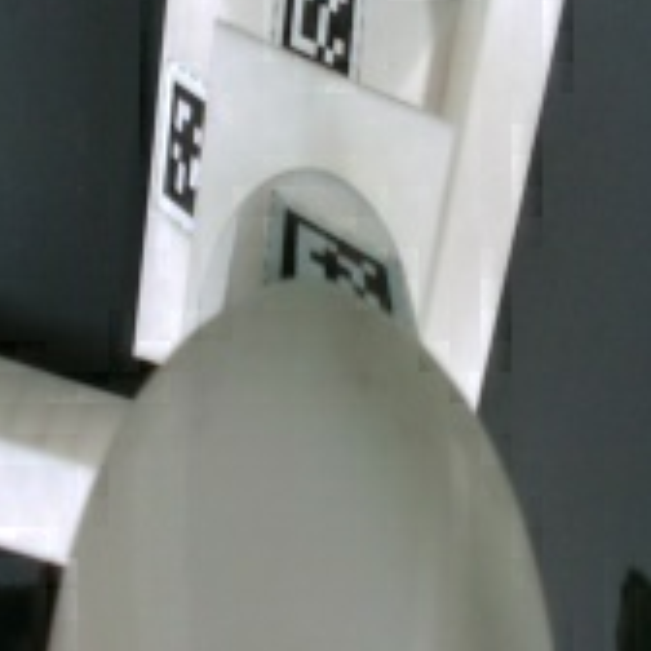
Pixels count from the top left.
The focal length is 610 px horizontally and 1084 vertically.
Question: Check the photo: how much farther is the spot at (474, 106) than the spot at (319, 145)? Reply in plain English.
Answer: The additional distance from the camera to the spot at (474, 106), beyond the spot at (319, 145), is 3.4 centimeters.

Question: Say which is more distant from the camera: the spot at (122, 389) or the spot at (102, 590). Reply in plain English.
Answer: Depth comparison of the spot at (122, 389) and the spot at (102, 590): the farther is the spot at (122, 389).

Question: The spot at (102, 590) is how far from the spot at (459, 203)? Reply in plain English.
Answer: The actual distance between the spot at (459, 203) and the spot at (102, 590) is close to 12.8 centimeters.

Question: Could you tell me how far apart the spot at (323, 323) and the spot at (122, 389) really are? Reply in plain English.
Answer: A straight line from the spot at (323, 323) to the spot at (122, 389) would be 14.2 centimeters long.

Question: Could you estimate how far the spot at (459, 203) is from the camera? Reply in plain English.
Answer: Measured from the camera, the spot at (459, 203) is 17.7 centimeters away.

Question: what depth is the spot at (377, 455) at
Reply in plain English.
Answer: The z-distance from the camera to the spot at (377, 455) is 7.4 centimeters.

